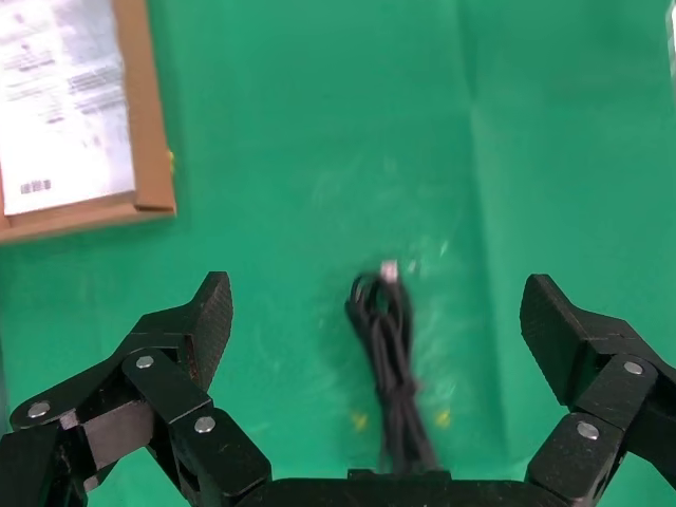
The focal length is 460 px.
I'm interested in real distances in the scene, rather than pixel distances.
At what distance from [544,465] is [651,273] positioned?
28.8 centimetres

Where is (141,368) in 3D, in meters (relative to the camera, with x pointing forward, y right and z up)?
(0.103, -0.044, -0.026)

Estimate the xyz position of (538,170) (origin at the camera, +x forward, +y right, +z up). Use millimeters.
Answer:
(313, 138, 57)

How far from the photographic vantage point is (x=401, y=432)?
329mm

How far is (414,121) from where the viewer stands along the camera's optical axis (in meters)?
0.329

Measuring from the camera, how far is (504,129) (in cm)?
31.7

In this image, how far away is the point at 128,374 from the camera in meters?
0.102

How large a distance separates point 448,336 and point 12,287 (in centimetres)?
37.5

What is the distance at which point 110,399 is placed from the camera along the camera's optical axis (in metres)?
0.102

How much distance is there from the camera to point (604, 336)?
115mm

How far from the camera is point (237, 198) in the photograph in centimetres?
36.2

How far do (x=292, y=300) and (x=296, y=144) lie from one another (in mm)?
119

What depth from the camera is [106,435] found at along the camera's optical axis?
10.0 cm

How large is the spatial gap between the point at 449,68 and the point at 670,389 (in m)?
0.275

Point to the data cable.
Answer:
(392, 359)
